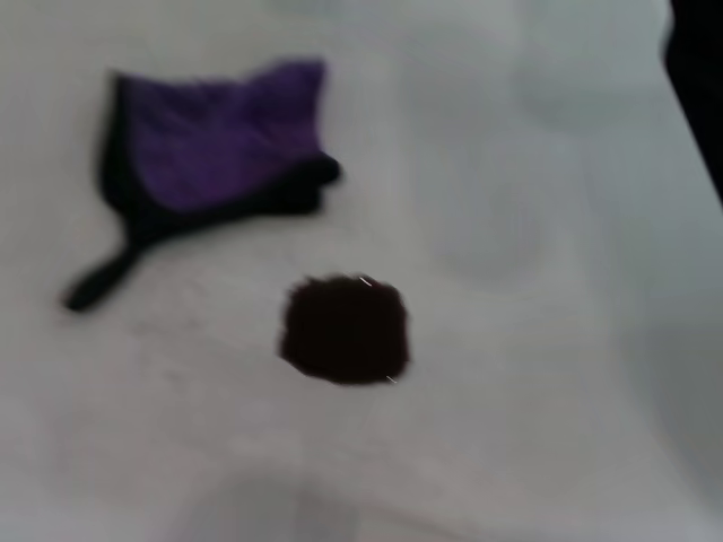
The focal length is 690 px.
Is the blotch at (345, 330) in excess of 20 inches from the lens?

No.

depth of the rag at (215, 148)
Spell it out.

Fifteen inches.

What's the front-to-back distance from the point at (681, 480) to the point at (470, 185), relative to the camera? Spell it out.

Two inches.

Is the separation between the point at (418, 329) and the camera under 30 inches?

Yes.

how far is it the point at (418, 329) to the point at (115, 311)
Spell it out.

Six inches.

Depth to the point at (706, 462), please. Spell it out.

Thirteen inches.

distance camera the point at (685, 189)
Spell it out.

Sixteen inches.

